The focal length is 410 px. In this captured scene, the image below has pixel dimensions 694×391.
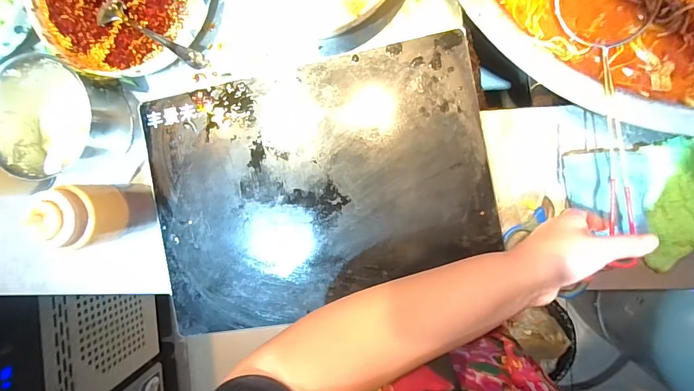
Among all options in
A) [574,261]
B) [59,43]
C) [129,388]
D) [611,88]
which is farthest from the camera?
[129,388]

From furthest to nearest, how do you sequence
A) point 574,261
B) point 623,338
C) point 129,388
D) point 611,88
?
point 129,388, point 623,338, point 611,88, point 574,261

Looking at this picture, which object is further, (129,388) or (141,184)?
(129,388)

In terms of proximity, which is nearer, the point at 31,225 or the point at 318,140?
the point at 31,225

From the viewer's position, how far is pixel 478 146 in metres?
0.452

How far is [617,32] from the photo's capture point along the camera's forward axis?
0.418m

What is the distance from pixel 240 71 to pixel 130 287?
0.847 m

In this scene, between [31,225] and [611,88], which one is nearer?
[31,225]

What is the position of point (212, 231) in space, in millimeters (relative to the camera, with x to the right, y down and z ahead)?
(-168, 45, 491)

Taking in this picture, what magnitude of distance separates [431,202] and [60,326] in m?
0.835

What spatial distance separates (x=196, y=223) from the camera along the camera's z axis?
490mm

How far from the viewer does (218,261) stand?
494 mm

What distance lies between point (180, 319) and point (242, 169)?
0.677 feet

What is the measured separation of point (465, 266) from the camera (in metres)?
0.333

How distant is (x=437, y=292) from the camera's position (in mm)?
319

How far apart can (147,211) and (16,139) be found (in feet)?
0.625

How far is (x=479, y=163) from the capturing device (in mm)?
451

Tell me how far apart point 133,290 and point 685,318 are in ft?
3.960

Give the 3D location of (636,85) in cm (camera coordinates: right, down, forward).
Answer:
(28.5, -10.9, 42.1)

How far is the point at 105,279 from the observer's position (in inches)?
38.48

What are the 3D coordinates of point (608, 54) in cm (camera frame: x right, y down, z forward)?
(25.9, -14.1, 42.0)

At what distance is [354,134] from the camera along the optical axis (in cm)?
46.5

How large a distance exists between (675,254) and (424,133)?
28.7 cm
